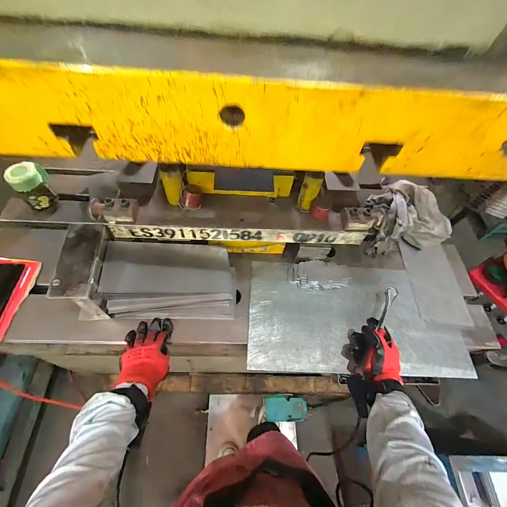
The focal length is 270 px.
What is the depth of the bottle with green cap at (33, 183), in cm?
68.2
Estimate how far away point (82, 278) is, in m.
0.539
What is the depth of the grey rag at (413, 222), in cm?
75.5
